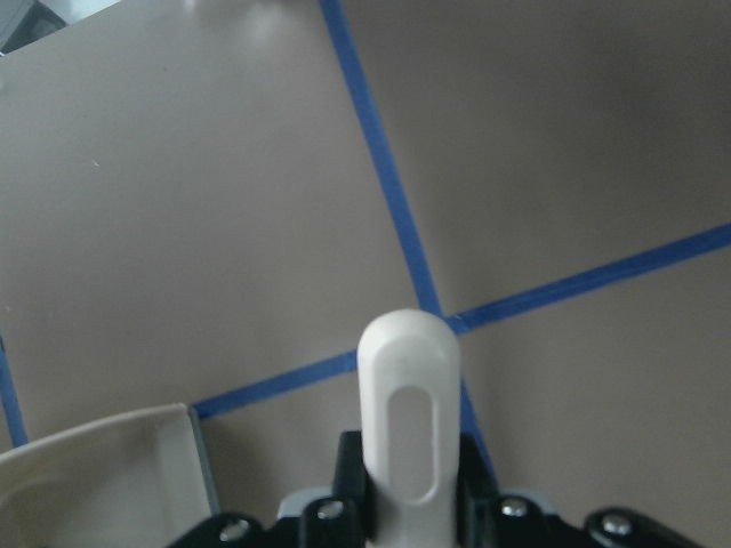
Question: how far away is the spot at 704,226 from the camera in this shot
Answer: 25.8 cm

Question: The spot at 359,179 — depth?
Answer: 28.6 cm

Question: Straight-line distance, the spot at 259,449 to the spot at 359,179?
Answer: 15.5 cm

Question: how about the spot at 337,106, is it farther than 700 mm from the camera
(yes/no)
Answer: no

